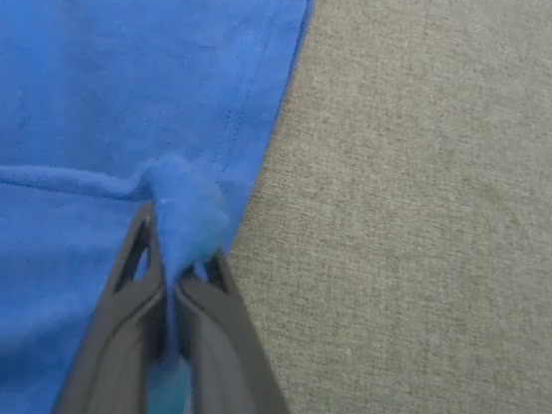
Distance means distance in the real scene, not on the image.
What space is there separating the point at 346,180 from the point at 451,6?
13.2 centimetres

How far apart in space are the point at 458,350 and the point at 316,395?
0.05 metres

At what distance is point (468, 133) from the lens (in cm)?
22.9

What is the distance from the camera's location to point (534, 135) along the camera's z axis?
24.1cm

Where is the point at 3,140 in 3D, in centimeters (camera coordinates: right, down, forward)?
(-9.4, -2.2, 15.4)

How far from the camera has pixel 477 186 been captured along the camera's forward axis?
0.22 meters

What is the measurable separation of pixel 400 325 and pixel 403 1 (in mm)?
165

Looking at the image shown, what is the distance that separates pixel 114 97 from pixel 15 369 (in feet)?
0.34

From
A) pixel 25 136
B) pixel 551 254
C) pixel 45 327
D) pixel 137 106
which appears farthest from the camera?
pixel 551 254

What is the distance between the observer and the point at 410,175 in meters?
0.21

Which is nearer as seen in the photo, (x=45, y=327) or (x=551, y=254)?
(x=45, y=327)

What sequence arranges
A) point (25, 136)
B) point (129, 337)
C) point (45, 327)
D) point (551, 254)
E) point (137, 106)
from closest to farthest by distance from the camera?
point (129, 337) < point (45, 327) < point (25, 136) < point (137, 106) < point (551, 254)

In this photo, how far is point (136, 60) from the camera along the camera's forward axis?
192 mm

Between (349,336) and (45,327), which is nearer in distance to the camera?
(45,327)

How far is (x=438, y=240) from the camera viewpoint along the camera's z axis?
20.1 cm

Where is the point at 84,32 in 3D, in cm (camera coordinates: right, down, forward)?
(-7.9, -7.3, 18.8)

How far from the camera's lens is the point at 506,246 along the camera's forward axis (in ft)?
0.69

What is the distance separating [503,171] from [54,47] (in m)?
0.19

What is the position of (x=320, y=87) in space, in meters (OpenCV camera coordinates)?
(0.019, -0.052, 0.215)

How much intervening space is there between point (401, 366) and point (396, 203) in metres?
0.06

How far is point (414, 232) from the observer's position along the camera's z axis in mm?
199

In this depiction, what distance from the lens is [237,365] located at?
0.07 meters

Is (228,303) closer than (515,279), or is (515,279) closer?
(228,303)
